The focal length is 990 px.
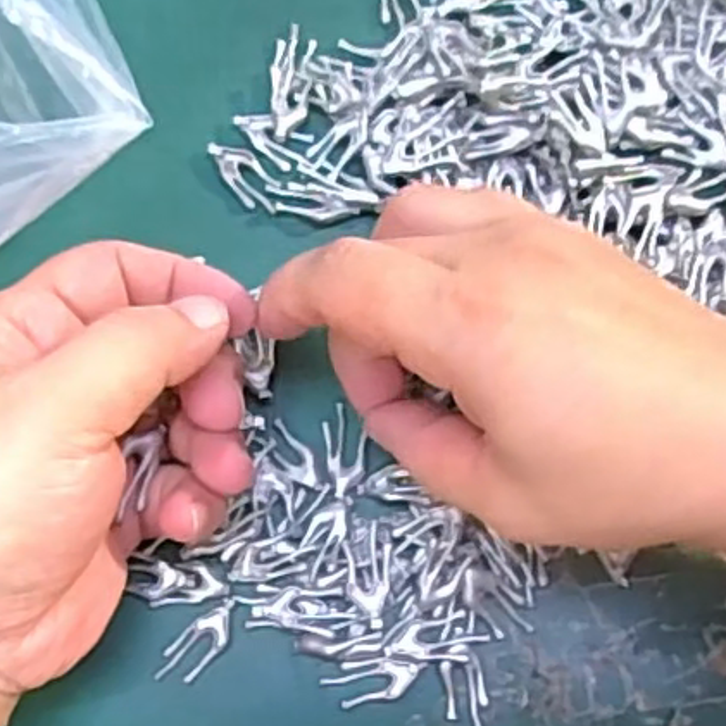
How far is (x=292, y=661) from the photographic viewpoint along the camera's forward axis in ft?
0.869

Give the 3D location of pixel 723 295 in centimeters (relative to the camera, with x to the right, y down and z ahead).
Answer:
(10.4, -1.9, 29.5)

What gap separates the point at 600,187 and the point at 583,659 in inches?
5.46

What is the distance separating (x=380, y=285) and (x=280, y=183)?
10.1 centimetres

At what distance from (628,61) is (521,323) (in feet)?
0.465

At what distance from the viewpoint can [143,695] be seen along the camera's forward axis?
10.22 inches

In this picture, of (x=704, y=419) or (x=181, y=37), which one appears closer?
(x=704, y=419)

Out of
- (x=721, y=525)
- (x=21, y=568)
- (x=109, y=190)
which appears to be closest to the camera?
(x=21, y=568)

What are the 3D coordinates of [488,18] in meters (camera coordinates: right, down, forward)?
(0.039, -0.107, 0.325)

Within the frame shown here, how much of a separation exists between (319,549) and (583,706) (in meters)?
0.084

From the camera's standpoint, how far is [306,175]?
309 millimetres

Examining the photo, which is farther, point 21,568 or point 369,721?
point 369,721

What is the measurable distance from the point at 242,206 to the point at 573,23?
0.118m

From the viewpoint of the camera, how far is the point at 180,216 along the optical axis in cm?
30.4

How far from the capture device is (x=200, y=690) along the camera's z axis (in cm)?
26.2

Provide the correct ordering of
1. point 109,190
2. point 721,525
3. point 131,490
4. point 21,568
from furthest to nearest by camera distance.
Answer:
point 109,190 → point 131,490 → point 721,525 → point 21,568

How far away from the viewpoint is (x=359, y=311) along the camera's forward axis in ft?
0.731

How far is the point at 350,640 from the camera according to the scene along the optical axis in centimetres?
26.5

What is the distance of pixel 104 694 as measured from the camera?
0.259 metres

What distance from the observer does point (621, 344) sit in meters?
0.213

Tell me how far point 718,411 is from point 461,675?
0.106 meters

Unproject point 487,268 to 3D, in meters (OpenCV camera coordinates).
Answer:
(0.027, -0.020, 0.219)

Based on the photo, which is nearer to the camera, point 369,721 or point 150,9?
point 369,721
